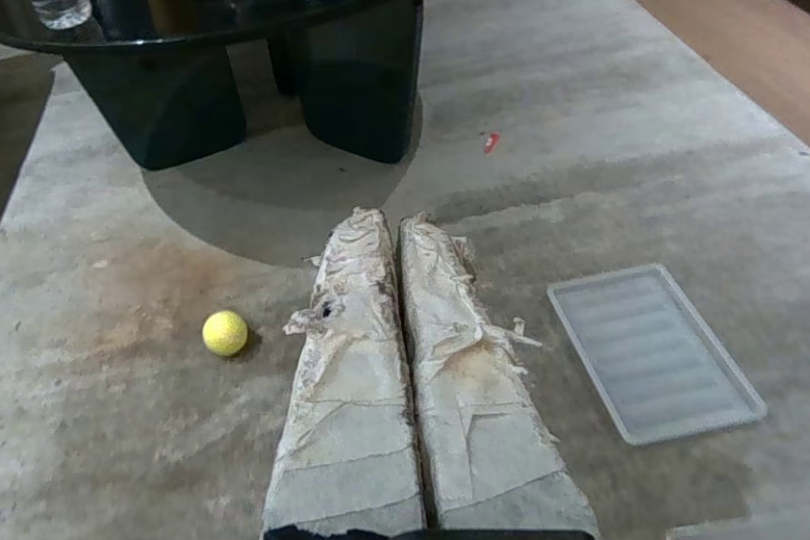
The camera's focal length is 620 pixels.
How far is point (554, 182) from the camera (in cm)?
112.3
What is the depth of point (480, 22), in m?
1.584
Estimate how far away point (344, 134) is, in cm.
123.1
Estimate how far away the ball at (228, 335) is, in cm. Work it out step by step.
Actual size ≈ 7.3 cm
Edges: (206, 318), (245, 349)
Apparent size = √((245 - 206)² + (349 - 318)²) = 50 px
Depth = focal length × actual size / apparent size = 620 × 7.3 / 50 = 90.5 cm
